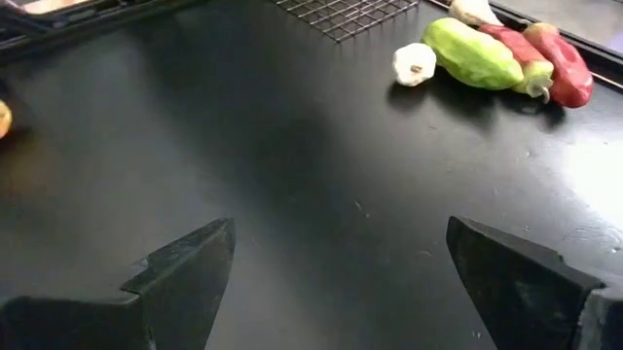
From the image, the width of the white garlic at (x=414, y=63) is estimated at 4.3 cm.
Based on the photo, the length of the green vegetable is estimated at 11.8 cm.
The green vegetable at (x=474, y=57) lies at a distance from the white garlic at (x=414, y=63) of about 6.1 cm.
